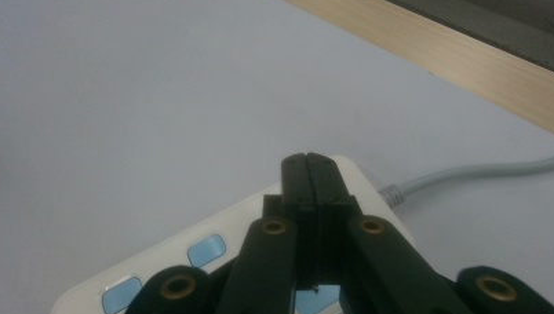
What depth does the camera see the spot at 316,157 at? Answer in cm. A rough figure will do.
11 centimeters
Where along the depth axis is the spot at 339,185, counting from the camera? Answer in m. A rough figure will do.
0.09 meters
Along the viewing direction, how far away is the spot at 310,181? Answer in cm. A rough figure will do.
9 centimeters
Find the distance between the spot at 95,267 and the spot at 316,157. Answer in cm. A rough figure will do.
15 centimeters
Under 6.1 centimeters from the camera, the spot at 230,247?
no
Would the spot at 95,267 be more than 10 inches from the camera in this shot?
no
